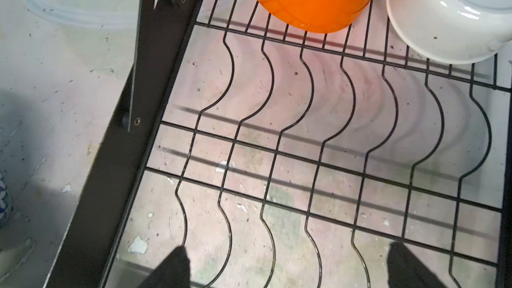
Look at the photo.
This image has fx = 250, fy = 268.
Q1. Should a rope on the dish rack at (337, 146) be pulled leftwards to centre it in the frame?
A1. yes

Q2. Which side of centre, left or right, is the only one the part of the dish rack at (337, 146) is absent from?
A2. left

